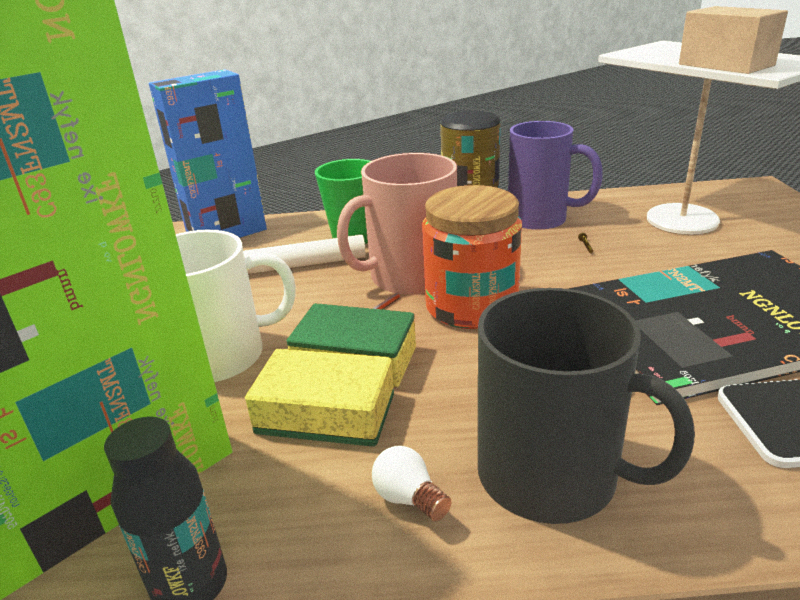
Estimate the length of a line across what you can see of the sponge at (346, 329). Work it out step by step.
Physical size ≈ 9.5 cm
Endpoints: (305, 315), (412, 353)
Apparent size = √((412 - 305)² + (353 - 315)²) = 114 px
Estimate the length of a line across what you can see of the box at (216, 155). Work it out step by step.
Physical size ≈ 9.2 cm
Endpoints: (169, 164), (252, 149)
Apparent size = √((252 - 169)² + (164 - 149)²) = 84 px
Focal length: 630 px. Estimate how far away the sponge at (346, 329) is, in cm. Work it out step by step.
Distance = focal length × physical size / apparent size = 630 × 9.5 / 114 = 52.5 cm
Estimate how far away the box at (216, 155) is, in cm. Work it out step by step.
Distance = focal length × physical size / apparent size = 630 × 9.2 / 84 = 69.0 cm
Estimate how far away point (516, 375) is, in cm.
33.1
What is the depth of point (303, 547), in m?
0.37
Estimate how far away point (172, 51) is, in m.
2.80
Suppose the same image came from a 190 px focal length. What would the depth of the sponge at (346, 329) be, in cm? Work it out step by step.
Distance = focal length × physical size / apparent size = 190 × 9.5 / 114 = 15.8 cm
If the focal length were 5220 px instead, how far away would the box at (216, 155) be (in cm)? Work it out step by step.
Distance = focal length × physical size / apparent size = 5220 × 9.2 / 84 = 571.7 cm
